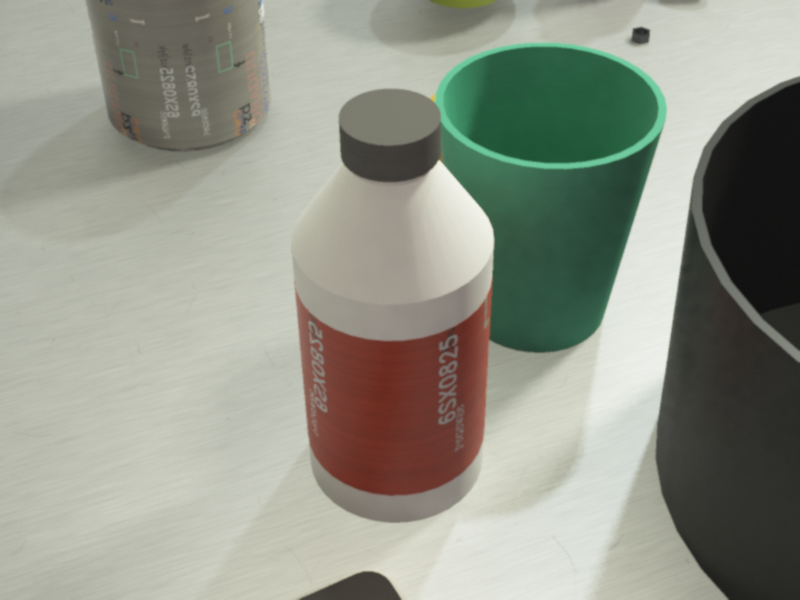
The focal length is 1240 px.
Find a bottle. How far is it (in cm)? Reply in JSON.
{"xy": [393, 316], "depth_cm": 37.2}
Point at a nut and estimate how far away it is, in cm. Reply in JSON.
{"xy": [640, 35], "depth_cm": 67.8}
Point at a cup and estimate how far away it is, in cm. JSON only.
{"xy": [551, 204], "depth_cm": 43.8}
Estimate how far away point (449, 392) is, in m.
0.40
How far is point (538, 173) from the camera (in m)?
0.43
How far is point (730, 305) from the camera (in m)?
0.35
